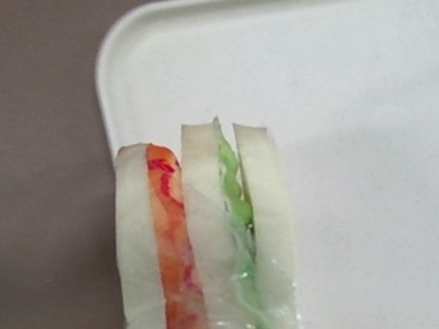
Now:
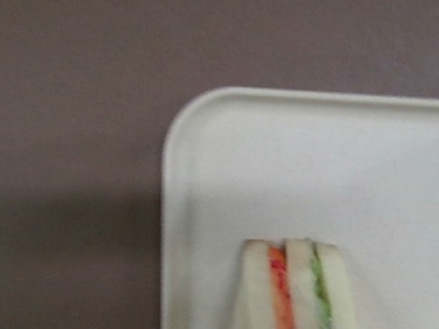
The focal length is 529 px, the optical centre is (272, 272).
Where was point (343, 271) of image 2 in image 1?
[303, 168]
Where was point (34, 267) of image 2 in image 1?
out of view
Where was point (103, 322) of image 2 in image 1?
[79, 281]
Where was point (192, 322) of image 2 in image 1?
hidden
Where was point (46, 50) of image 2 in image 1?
out of view
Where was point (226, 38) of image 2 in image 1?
out of view
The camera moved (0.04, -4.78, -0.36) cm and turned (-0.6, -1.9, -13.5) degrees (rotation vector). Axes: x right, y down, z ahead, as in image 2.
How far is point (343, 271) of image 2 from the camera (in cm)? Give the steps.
Same point in image 1: (303, 168)
Lens distortion: small
Corrected for the turn = (303, 168) rotated by (0.6, 1.9, 13.5) degrees = (345, 174)
Shift in y = 174 - 271 = -97 px
Pixels from centre = 174 - 272 = -98 px
Depth = (focal length · move down - pixels from centre · move ahead) / shift = (529 · (-4.78) - (-98) · (-0.36)) / (-97) = (-2528.62 - 35.28) / (-97) = -2563.9 / (-97) = 26.4 cm
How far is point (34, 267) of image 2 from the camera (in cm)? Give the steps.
Same point in image 1: out of view, so can't triangulate
Estimated depth ≈ 27.5 cm
